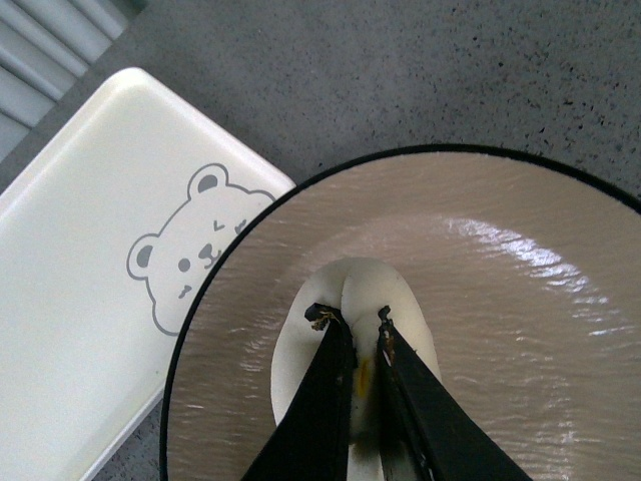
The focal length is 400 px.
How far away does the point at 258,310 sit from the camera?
0.634ft

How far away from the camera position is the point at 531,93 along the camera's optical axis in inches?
8.69

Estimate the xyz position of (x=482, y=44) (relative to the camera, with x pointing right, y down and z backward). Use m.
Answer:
(0.100, -0.125, -0.245)

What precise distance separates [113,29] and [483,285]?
0.447 meters

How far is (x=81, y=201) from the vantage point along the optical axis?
1.127 feet

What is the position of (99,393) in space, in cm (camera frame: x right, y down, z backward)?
(-14.4, 9.6, -25.9)

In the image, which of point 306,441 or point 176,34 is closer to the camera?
point 306,441

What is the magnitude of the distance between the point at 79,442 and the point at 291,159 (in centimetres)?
22.7

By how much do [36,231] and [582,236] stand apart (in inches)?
15.78

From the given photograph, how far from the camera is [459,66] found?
0.805 feet

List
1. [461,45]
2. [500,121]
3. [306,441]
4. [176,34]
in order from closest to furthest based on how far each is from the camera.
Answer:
[306,441], [500,121], [461,45], [176,34]

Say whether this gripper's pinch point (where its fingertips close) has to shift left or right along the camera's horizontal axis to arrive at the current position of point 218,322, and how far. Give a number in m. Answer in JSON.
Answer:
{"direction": "left", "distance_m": 0.057}

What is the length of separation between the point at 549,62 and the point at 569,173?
115 mm

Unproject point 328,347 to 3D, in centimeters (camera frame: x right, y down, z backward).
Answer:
(0.2, 2.1, -8.4)

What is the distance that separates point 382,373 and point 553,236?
11.2 centimetres

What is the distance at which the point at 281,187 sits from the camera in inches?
10.23

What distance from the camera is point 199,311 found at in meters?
0.190

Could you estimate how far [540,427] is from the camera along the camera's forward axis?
14.2 centimetres

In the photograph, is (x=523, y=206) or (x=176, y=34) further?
(x=176, y=34)

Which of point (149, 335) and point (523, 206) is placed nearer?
point (523, 206)

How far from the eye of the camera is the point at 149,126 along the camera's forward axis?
347mm

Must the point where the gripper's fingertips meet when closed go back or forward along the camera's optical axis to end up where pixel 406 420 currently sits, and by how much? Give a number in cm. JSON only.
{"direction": "back", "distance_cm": 3.5}

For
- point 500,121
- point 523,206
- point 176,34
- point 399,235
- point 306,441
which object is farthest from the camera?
point 176,34

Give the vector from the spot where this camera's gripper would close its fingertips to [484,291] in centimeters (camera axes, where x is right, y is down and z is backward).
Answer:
(6.0, -0.3, -6.5)

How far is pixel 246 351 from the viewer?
0.189 meters

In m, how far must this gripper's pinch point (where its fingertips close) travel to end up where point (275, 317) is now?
0.097

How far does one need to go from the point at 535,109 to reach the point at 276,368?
199mm
